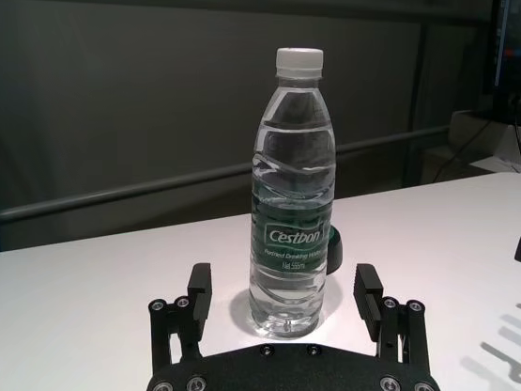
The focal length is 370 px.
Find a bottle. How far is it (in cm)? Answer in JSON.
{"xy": [296, 151], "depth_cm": 25.9}
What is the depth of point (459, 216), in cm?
52.5
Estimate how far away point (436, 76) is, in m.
1.396
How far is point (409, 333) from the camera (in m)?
0.130
